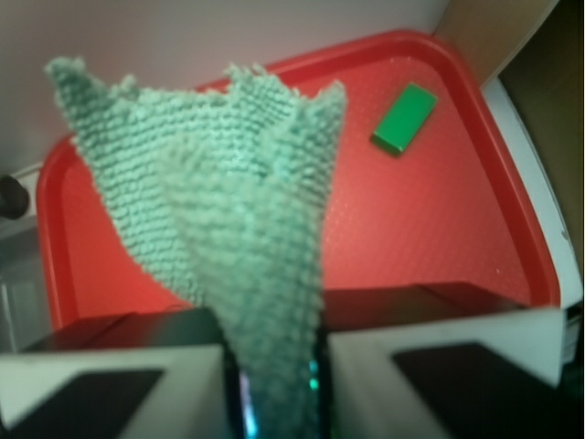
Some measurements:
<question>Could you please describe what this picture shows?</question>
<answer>A robot gripper is holding up a piece of knitted or woven cloth above a tray, on which a small rectangular block is also lying.</answer>
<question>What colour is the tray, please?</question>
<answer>The tray is red.</answer>
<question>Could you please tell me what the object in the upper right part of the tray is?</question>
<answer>It is a small rectangular block.</answer>
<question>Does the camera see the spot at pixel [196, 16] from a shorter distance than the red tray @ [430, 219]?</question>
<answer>Yes.</answer>
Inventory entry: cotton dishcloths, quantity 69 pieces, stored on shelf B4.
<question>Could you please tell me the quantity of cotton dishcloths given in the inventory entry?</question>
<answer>The quantity given is 69 pieces.</answer>
